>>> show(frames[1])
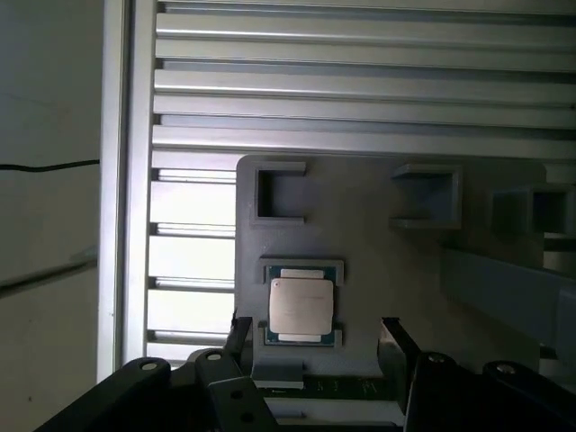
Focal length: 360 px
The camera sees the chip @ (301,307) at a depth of 24 cm.
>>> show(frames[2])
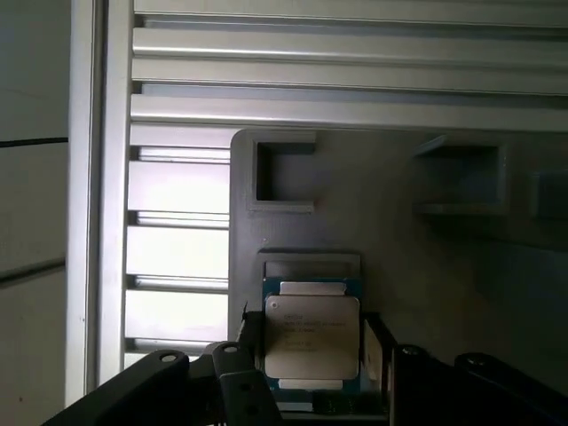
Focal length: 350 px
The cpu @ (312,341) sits 15 cm from the camera.
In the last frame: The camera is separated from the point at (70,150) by 21 cm.
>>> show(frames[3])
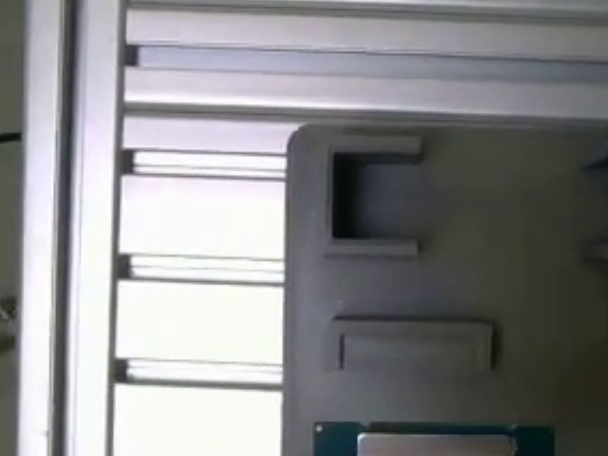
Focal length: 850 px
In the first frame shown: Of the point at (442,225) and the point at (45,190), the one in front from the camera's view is the point at (442,225).
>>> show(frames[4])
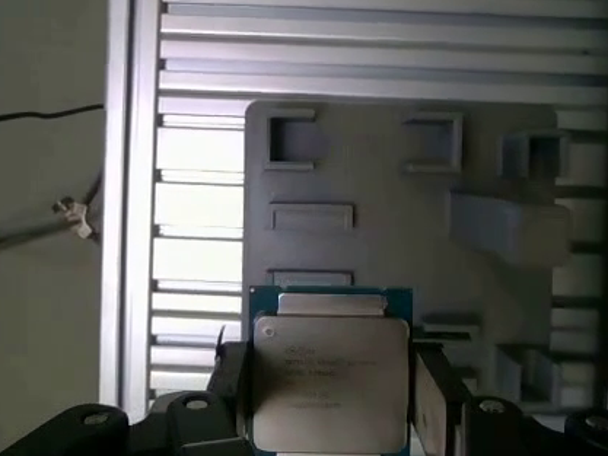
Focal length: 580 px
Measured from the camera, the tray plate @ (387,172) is 40 cm away.
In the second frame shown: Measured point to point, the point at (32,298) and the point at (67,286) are 110 cm apart.
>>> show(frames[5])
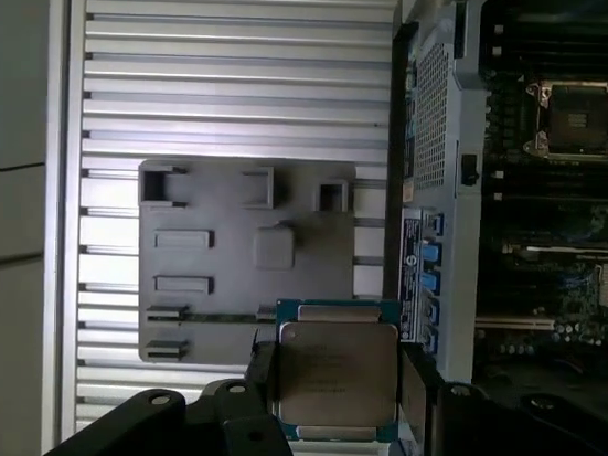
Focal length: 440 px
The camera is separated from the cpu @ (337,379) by 16 cm.
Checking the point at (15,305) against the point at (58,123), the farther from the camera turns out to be the point at (15,305).
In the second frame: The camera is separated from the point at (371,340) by 14 cm.
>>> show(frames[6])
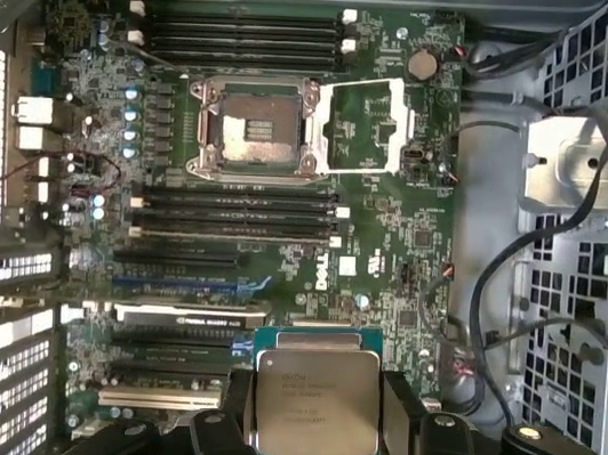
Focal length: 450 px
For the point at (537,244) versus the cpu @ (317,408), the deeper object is the point at (537,244).
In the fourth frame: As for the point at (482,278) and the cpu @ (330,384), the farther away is the point at (482,278).
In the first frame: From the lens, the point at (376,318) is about 25 cm away.
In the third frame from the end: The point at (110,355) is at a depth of 42 cm.
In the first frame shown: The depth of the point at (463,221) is 25 cm.
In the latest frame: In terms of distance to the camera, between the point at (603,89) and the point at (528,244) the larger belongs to the point at (528,244).
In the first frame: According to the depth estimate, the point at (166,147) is 26 cm from the camera.
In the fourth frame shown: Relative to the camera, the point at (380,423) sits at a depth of 16 cm.
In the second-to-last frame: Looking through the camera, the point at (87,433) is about 9 cm away.
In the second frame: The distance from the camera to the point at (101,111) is 22 cm.
